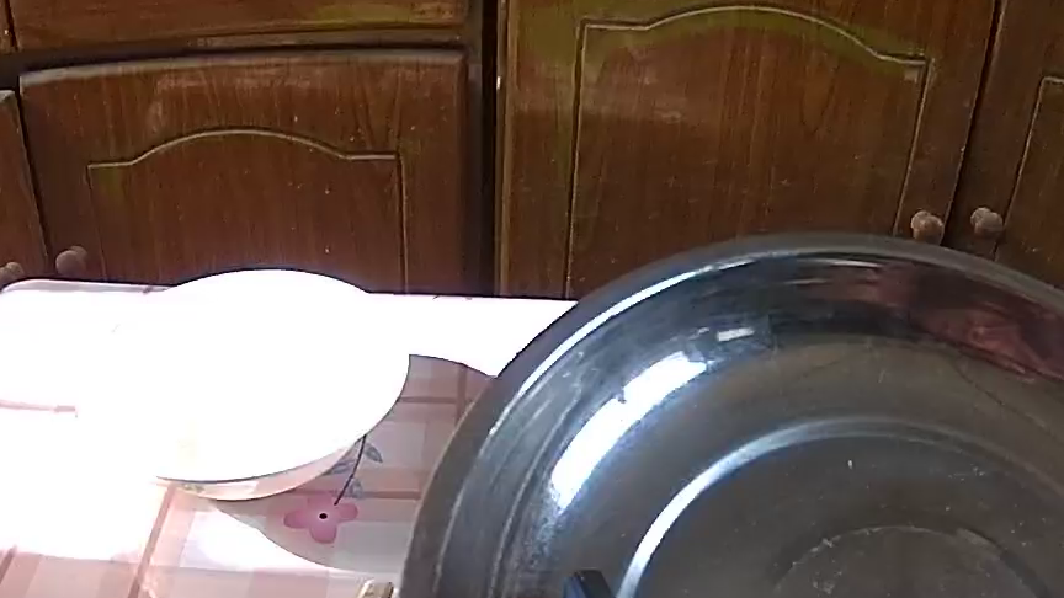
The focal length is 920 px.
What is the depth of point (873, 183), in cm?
66.6
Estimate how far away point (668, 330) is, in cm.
19.3
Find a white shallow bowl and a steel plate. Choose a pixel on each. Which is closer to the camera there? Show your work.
White shallow bowl: pixel (243, 383), depth ≈ 44.2 cm
Steel plate: pixel (817, 449), depth ≈ 19.3 cm
Comparison: 19.3 < 44.2
Answer: steel plate
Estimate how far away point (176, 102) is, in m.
0.657
